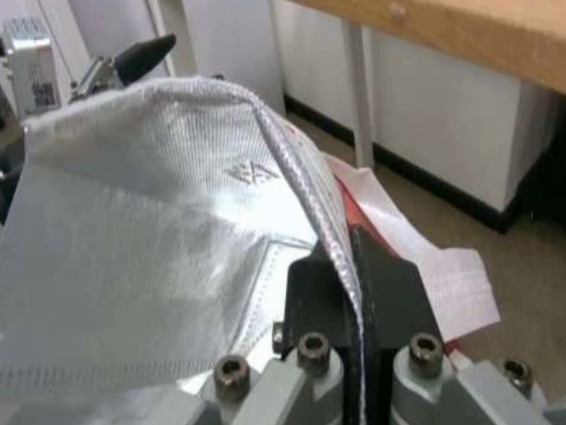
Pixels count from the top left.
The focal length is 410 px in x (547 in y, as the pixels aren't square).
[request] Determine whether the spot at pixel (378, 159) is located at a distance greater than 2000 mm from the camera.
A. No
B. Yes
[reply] A.
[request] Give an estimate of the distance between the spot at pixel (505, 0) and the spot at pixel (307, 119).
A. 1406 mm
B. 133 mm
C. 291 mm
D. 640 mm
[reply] A.
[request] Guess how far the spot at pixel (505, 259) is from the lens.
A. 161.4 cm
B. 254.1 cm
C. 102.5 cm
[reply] C.
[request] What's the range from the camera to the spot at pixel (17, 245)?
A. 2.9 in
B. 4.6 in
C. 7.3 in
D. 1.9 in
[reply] C.
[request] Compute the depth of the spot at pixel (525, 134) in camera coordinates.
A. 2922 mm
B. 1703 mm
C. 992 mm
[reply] C.
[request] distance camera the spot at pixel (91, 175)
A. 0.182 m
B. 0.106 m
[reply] A.
